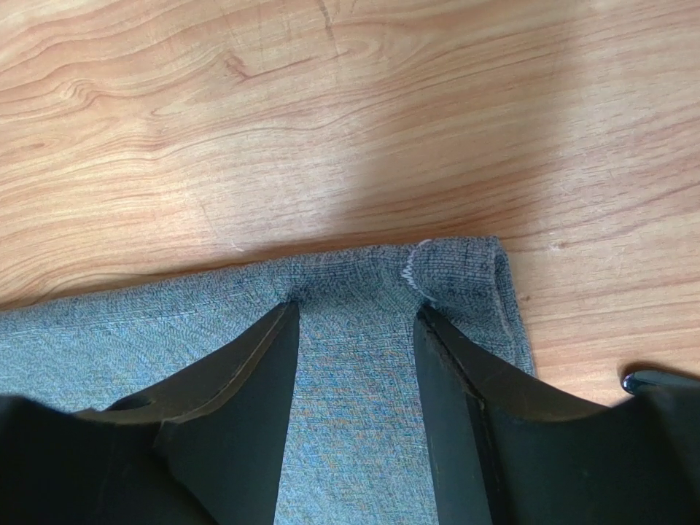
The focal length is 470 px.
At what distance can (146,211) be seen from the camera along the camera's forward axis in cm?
16.3

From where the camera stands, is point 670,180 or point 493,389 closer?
point 493,389

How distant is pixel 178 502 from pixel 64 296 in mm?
167

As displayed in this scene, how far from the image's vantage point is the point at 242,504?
83 millimetres

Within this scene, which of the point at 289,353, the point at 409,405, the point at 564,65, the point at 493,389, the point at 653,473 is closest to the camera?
the point at 653,473

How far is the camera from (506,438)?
5.8cm

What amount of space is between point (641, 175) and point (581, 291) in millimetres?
36

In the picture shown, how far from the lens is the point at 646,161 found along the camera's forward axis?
113 millimetres

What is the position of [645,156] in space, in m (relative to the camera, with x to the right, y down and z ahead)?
(0.072, -0.026, 0.113)

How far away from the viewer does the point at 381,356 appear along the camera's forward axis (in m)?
0.172

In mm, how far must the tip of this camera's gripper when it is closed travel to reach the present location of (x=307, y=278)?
21

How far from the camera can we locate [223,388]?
84mm

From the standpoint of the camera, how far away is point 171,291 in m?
0.174

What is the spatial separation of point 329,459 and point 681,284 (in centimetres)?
14.9

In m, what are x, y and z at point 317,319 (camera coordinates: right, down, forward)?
(-0.012, 0.020, 0.169)

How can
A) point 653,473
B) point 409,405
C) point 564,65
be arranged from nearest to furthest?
point 653,473 → point 564,65 → point 409,405

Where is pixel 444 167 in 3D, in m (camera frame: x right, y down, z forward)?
(0.026, -0.026, 0.128)

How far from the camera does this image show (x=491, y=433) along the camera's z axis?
66 millimetres

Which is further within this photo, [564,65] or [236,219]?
[236,219]

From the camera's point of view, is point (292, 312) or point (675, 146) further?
point (292, 312)

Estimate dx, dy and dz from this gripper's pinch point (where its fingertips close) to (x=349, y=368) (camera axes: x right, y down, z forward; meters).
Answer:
(-0.002, 0.024, 0.029)

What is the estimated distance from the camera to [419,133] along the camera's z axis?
12.5cm

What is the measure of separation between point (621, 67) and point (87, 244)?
18.1cm

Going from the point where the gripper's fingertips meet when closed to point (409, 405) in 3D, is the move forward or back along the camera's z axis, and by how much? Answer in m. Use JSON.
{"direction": "forward", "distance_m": 0.030}

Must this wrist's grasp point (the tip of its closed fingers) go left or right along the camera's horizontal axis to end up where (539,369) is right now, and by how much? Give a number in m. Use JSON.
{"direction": "right", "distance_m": 0.059}

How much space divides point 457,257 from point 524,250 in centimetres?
1.9

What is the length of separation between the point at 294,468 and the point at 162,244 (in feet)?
0.380
